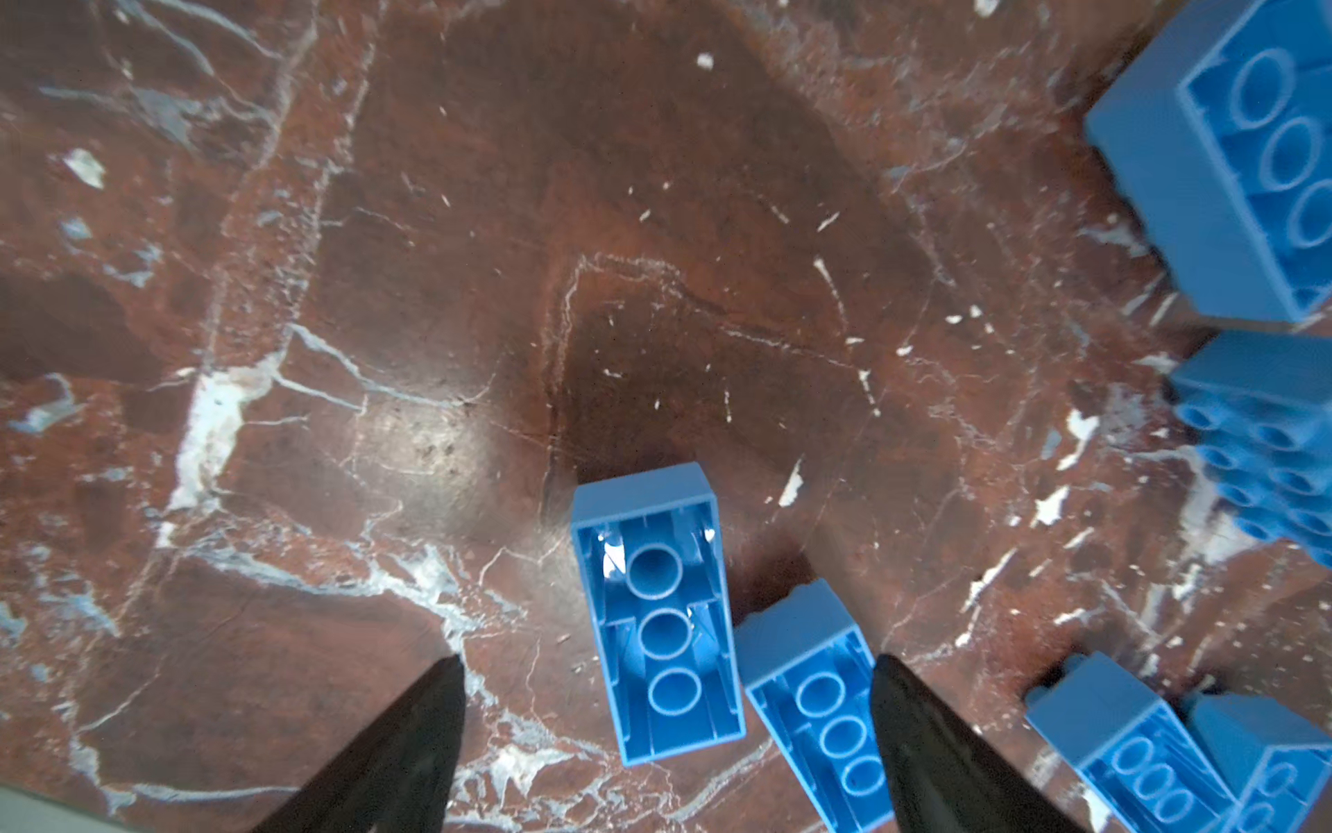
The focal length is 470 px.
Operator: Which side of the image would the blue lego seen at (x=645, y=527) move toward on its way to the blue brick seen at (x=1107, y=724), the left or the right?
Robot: right
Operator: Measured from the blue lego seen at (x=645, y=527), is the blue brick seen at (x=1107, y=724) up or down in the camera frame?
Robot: down
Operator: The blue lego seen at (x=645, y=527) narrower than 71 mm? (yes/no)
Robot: yes
